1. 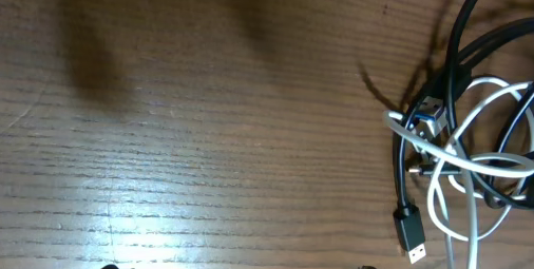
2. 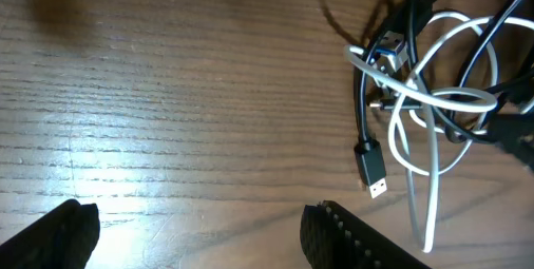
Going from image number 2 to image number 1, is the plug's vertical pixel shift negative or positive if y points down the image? Positive
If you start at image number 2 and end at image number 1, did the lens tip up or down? Up
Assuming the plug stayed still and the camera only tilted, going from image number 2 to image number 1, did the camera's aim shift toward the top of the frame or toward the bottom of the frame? Toward the top of the frame
